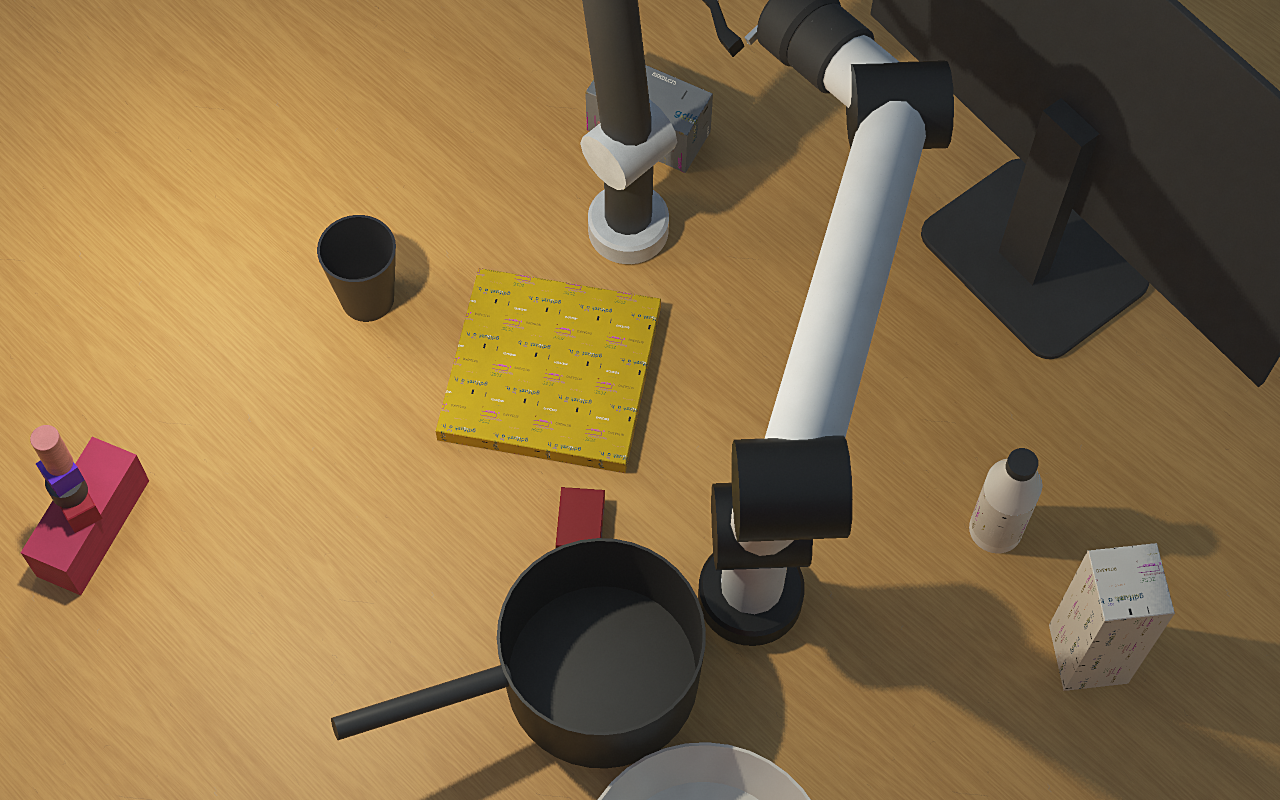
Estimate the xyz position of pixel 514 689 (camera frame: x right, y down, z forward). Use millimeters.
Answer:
(-118, 273, 1923)

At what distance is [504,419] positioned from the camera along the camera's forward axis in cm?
215.4

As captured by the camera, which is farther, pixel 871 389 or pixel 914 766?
pixel 871 389

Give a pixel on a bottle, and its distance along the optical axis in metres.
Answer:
(1006, 502), 2.011 metres

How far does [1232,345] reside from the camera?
204.2 centimetres

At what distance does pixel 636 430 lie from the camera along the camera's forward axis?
2176mm

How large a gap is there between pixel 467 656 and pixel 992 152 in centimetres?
84.3

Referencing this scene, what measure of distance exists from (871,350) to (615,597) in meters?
0.40

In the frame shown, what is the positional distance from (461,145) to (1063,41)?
2.351ft

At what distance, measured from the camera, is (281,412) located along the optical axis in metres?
2.18

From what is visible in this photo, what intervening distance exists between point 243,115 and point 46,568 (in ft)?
1.98

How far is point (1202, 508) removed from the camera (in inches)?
84.24

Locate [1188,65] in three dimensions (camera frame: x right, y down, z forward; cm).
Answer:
(49.5, -30.2, 184.0)

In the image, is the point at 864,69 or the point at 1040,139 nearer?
the point at 864,69

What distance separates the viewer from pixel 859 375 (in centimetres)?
169.7

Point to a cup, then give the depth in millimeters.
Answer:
(360, 258), 2228 millimeters

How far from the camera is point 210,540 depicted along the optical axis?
2114 millimetres

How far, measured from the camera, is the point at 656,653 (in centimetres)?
205.7

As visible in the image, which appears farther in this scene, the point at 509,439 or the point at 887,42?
the point at 887,42
